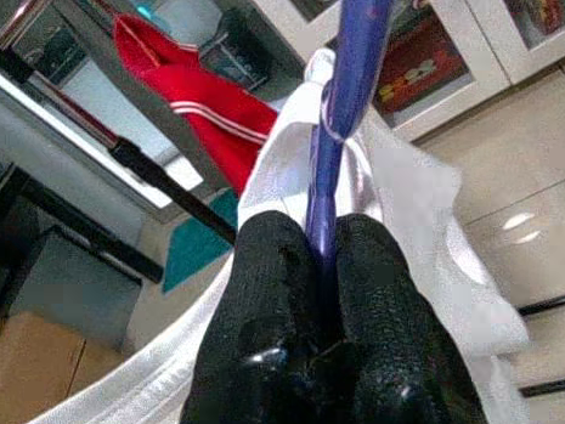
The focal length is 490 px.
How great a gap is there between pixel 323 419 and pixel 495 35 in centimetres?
122.5

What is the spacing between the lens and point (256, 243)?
8.0cm

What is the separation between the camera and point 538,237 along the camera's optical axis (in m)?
0.96

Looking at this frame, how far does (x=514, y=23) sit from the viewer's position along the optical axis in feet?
3.61

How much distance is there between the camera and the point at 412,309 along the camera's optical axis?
0.07 m

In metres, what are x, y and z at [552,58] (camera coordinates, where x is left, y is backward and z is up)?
(-0.638, -1.145, 0.362)

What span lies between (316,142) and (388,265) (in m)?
0.02

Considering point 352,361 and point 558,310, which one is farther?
point 558,310

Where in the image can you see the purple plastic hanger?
(356,49)

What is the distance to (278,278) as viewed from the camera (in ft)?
0.23

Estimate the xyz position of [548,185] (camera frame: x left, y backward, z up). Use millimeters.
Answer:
(-558, -1022, 56)

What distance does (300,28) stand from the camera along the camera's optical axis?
109.7 centimetres

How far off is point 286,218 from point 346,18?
0.04 m

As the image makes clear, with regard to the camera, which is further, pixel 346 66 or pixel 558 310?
pixel 558 310

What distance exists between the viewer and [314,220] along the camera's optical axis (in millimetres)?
86

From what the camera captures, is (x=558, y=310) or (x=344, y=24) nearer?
(x=344, y=24)

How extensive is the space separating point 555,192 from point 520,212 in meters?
0.08

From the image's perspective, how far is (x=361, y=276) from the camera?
0.242 ft
